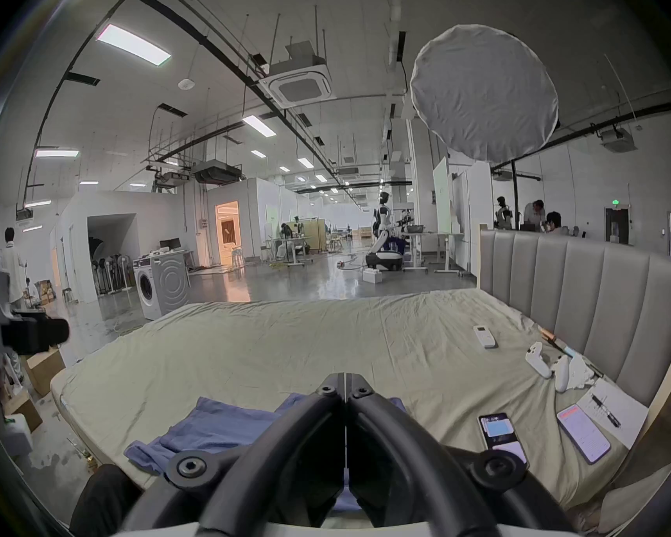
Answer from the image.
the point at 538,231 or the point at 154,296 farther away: point at 538,231
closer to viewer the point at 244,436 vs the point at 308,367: point at 244,436
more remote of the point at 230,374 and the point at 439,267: point at 439,267
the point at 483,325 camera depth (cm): 69.6
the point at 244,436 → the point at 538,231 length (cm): 464.2
